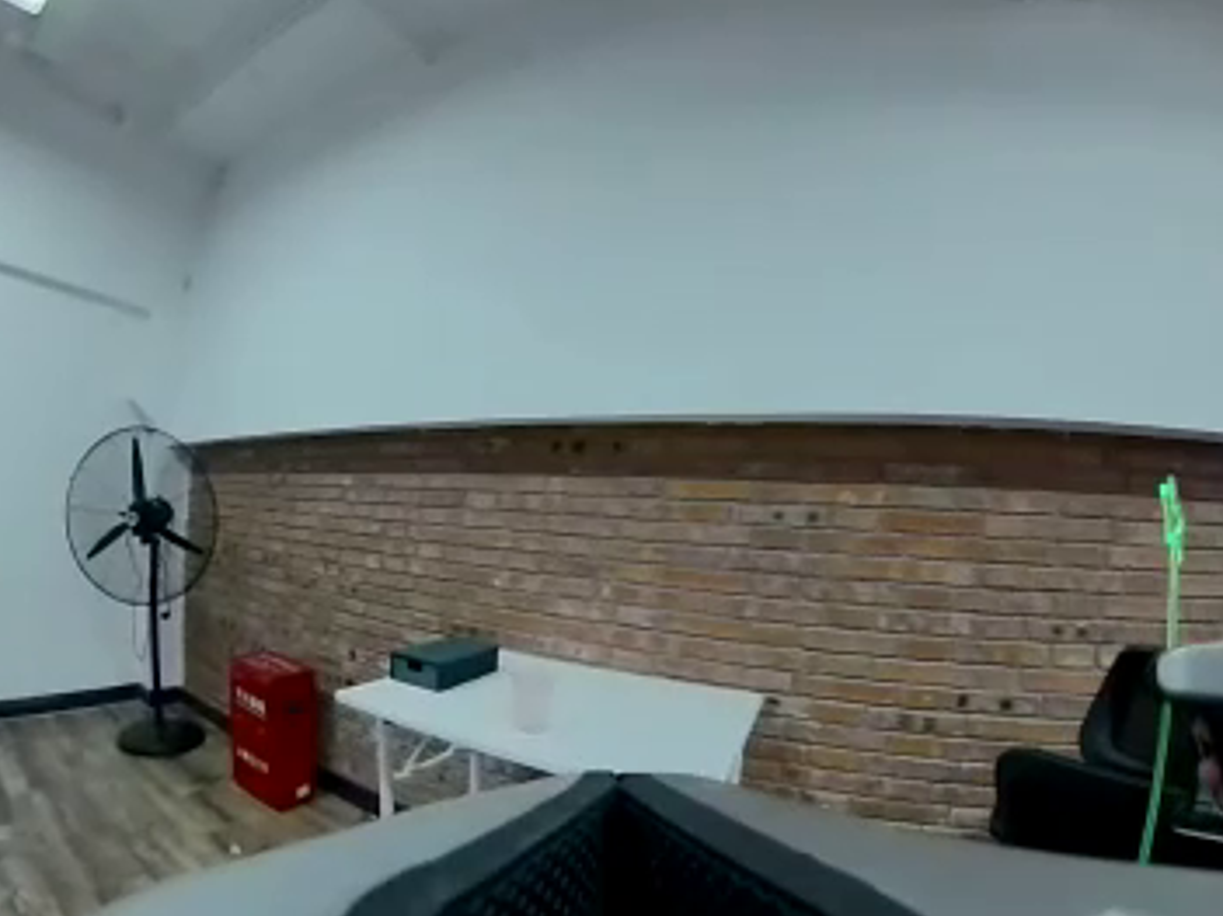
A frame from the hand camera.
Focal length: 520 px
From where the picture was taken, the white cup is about 93.5 cm away.
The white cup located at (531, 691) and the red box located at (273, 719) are 137.5 cm apart.
